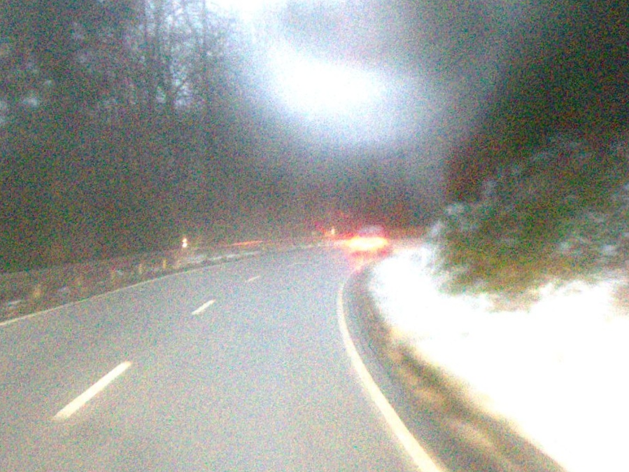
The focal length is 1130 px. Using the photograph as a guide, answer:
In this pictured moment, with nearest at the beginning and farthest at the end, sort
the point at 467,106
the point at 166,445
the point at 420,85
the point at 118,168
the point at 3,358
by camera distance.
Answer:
the point at 166,445
the point at 3,358
the point at 467,106
the point at 420,85
the point at 118,168

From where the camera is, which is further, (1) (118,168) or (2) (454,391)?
(1) (118,168)

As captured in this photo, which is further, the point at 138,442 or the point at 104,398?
the point at 104,398

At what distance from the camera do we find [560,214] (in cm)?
2024

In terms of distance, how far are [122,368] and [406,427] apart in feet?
15.7

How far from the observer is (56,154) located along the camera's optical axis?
124 ft

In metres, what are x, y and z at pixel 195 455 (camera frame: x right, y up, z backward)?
(-0.86, -1.51, -8.14)

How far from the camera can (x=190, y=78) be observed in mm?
58980

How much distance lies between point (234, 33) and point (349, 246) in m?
12.2

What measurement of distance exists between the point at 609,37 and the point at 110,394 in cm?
1207

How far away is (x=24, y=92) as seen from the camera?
34.5 meters

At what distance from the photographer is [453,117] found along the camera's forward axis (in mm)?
40880

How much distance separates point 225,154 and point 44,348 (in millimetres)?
51091

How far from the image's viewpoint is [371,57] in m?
39.8

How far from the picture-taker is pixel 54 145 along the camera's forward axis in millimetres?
37642

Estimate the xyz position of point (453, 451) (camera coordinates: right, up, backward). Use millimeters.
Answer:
(1034, -1534, -8528)

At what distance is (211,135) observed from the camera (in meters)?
66.3

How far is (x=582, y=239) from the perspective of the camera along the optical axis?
61.3 feet

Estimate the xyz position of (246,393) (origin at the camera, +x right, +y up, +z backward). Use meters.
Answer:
(-0.70, -1.53, -11.53)

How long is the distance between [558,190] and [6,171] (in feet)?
60.0

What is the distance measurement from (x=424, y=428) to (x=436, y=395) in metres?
2.12

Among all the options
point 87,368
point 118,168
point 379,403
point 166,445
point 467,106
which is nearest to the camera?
point 166,445

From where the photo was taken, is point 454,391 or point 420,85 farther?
point 420,85
